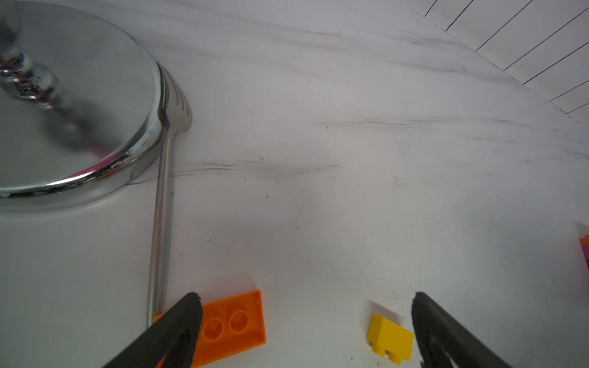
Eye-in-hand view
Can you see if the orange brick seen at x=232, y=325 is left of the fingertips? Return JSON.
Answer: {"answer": true}
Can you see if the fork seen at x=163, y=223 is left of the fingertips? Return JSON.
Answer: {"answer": true}
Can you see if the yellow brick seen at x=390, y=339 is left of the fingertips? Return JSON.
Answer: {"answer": false}
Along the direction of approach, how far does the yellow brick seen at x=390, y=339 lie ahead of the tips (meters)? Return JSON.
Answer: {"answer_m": 0.031}
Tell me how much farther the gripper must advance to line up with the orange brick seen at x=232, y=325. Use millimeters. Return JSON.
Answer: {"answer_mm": 20}
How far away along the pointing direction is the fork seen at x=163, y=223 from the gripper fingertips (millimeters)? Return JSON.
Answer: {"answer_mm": 60}
